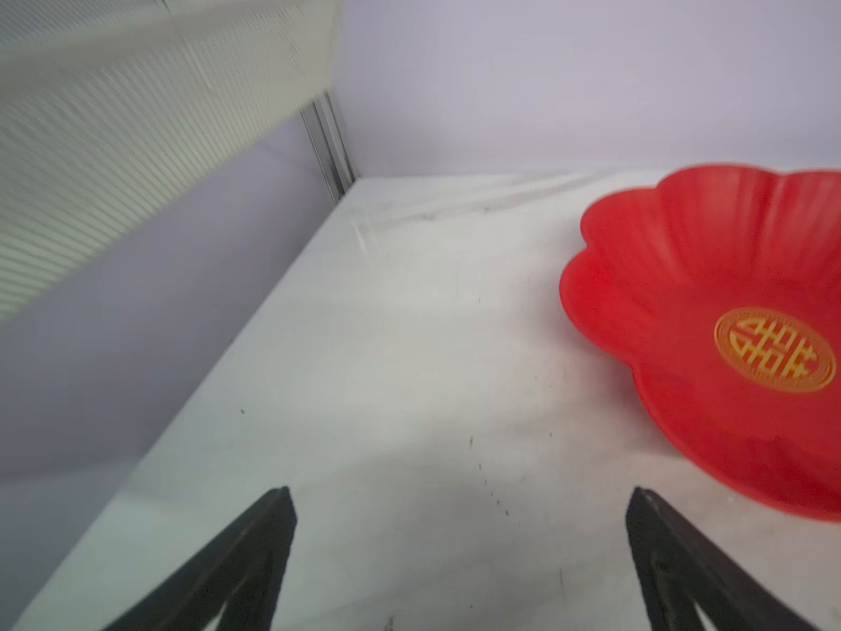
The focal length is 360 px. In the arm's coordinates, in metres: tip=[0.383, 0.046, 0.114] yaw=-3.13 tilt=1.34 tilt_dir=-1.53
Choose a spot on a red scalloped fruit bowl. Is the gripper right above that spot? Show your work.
Red scalloped fruit bowl: at (778, 296)
Going straight down, the gripper lands at: (486, 608)
Error right in the picture ≈ 0.209 m
Error up in the picture ≈ 0.150 m
Picture right, in the arm's axes = (cos(yaw), sin(yaw)) = (cos(-3.13), sin(-3.13)) = (-1.000, -0.012)
Picture up, in the arm's axes = (-sin(yaw), cos(yaw)) = (0.012, -1.000)
Move = error right · picture right + error up · picture up = 0.209 · (-1.000, -0.012) + 0.150 · (0.012, -1.000) = (-0.207, -0.153) m
New position = tip + move = (0.383, 0.046) + (-0.207, -0.153) = (0.176, -0.107) m
Distance to move = √((-0.207)² + (-0.153)²) = 0.257 m
Lined up (within 0.02 m)? 0.257 ≥ 0.02, so no
